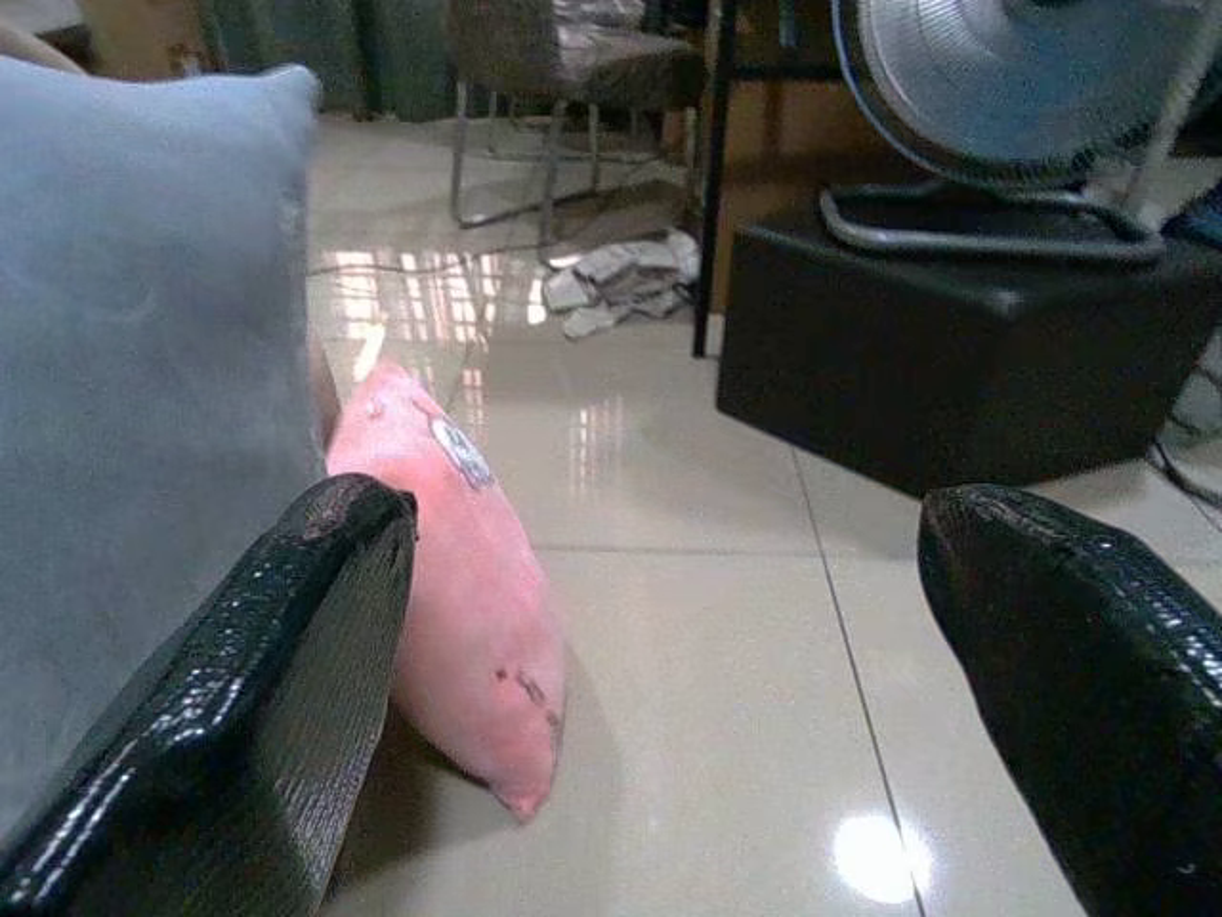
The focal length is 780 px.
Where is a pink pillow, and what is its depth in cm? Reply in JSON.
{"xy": [461, 575], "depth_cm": 59.2}
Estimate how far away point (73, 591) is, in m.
0.244
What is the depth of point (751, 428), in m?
1.179
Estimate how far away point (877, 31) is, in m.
0.885
